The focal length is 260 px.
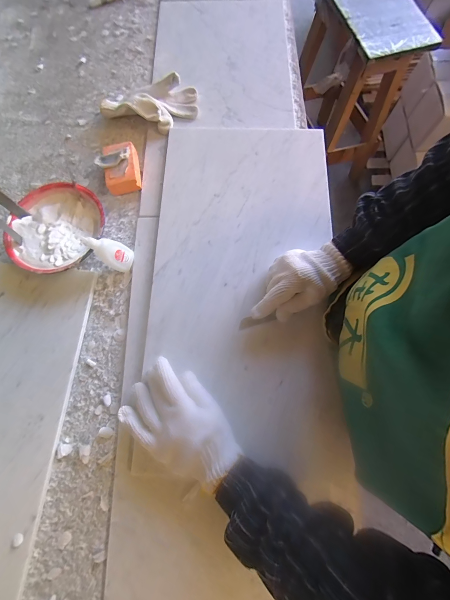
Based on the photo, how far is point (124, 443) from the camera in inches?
15.36

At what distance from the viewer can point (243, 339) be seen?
41.6cm

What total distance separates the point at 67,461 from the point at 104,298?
0.249m

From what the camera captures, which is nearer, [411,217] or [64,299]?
[411,217]

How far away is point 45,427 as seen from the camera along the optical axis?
390 millimetres

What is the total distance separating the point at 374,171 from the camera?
1353mm

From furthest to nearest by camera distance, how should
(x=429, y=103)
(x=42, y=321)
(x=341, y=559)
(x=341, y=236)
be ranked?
(x=429, y=103) → (x=42, y=321) → (x=341, y=236) → (x=341, y=559)

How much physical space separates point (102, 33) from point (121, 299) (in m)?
0.652

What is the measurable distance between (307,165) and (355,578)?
564 millimetres

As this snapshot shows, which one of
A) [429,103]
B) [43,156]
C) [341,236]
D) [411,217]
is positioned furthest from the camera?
[429,103]

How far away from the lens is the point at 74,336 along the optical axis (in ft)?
1.414

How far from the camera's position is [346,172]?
4.309 ft

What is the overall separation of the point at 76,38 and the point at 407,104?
1.238 metres

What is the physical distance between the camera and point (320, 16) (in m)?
0.983

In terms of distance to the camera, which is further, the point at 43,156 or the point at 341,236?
the point at 43,156

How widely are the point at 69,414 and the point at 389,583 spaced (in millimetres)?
418

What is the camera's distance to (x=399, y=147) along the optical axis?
1231 mm

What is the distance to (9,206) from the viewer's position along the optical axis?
0.437 m

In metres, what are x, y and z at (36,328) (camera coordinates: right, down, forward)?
(-0.306, 0.047, 0.430)

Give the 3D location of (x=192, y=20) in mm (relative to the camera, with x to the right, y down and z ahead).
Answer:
(-75, -656, 621)

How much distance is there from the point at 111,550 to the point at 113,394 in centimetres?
19.6

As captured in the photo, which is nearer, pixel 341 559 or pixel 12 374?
pixel 341 559

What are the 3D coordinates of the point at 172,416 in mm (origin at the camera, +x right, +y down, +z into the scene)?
(-67, 150, 343)
